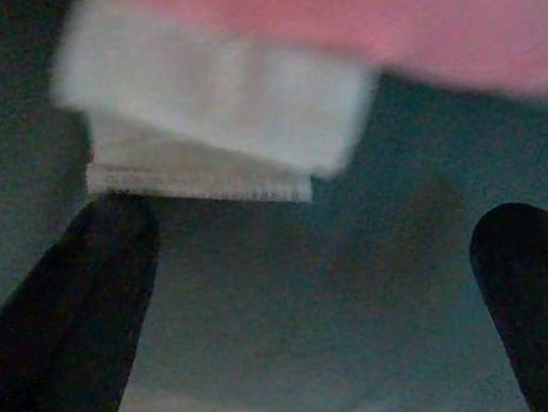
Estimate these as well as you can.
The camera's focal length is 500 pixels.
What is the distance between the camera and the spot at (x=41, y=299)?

6.5 cm

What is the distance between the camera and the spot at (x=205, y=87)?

8.8 cm

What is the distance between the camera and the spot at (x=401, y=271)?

12.2 cm

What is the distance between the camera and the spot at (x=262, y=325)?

12.9 cm

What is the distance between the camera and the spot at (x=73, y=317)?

6.5 cm

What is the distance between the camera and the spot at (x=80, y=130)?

10.3 cm

